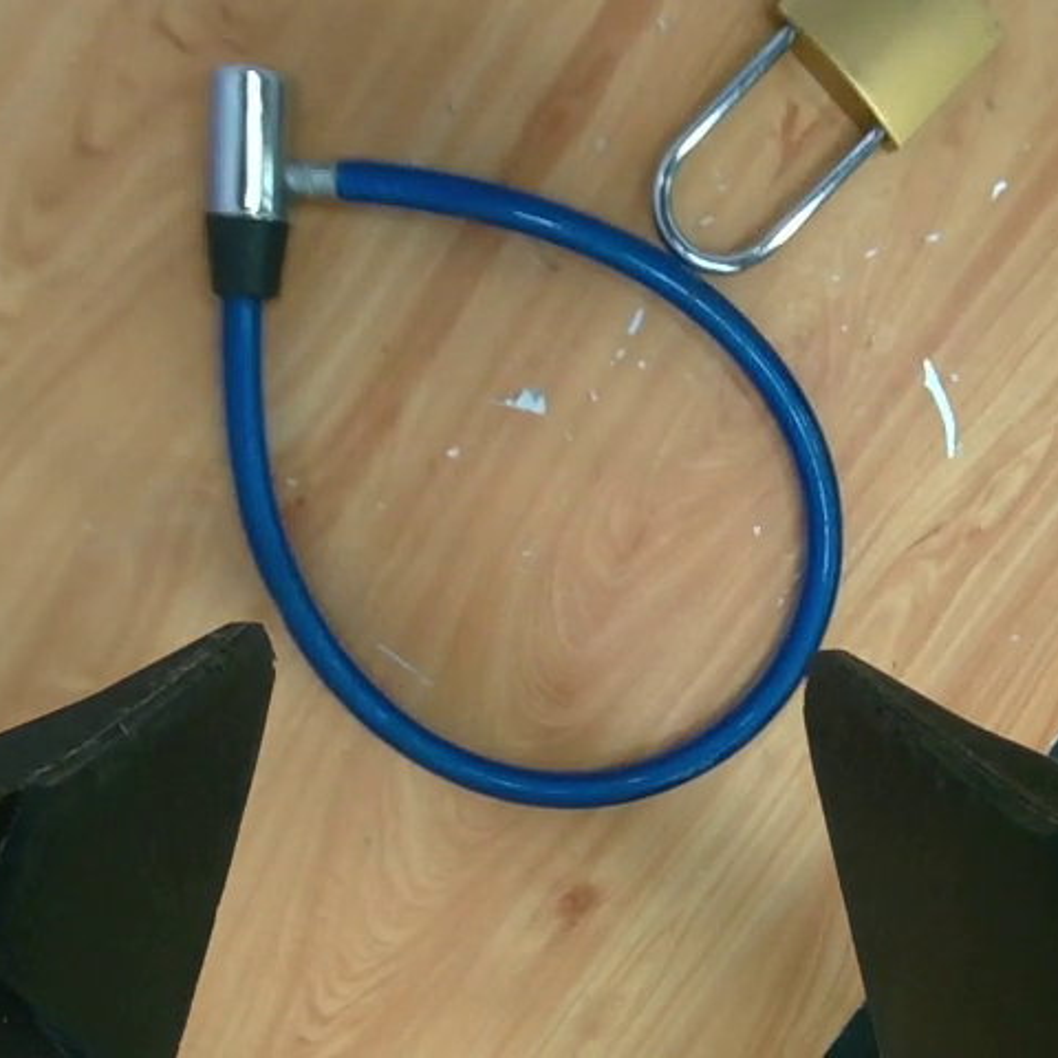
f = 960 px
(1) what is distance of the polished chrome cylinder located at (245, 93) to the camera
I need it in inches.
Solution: About 10.1 in
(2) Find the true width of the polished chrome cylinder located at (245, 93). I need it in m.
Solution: About 0.019 m
